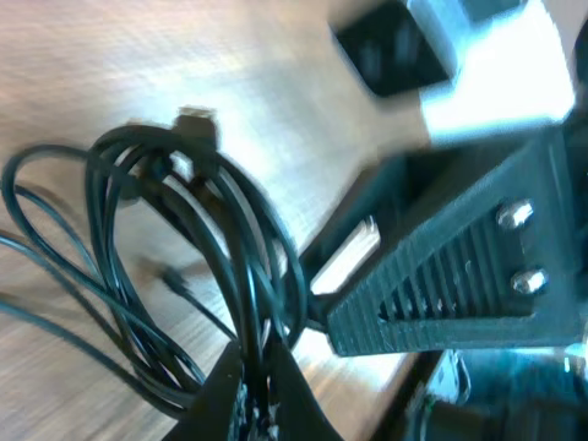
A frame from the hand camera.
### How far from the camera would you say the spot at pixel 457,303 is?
4.4 in

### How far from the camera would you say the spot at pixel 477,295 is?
4.5 in

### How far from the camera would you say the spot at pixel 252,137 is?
10.8 in

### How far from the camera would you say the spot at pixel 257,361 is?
3.4 in

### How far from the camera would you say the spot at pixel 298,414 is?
2.4 in

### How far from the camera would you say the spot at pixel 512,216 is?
4.3 in

